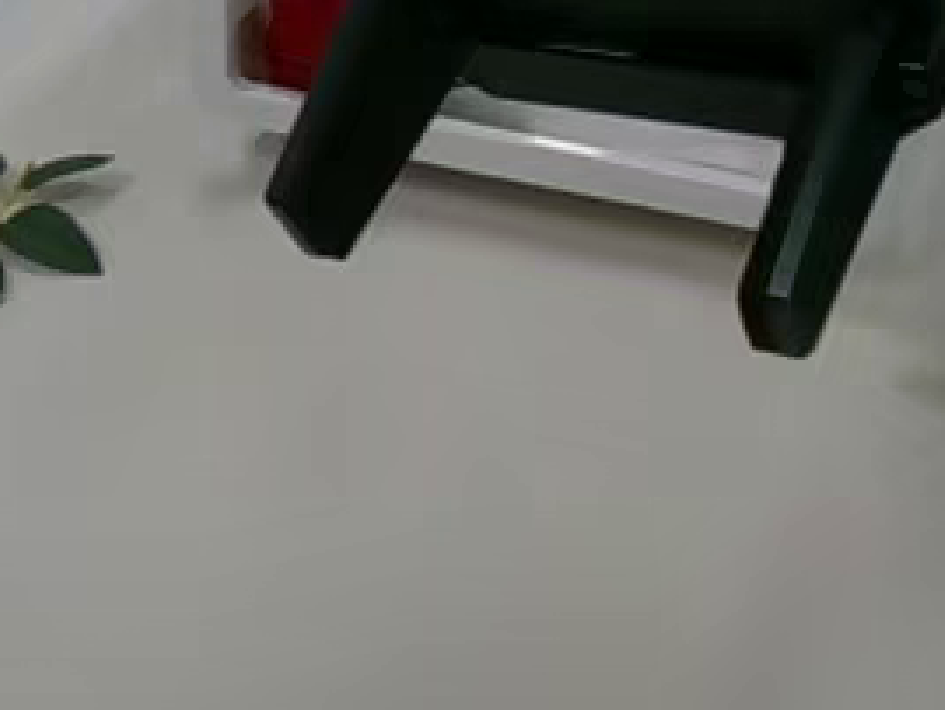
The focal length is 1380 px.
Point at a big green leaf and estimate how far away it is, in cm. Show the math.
Pixel: (40, 236)
Edges: (10, 221), (101, 257)
Size in the image = √((101 - 10)² + (257 - 221)²) = 98 px
Actual size ≈ 4.8 cm
Depth = focal length · actual size / size in the image = 1380 · 4.8 / 98 = 67.6 cm
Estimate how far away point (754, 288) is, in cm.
23.1
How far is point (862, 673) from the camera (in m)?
0.504
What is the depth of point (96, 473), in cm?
53.2
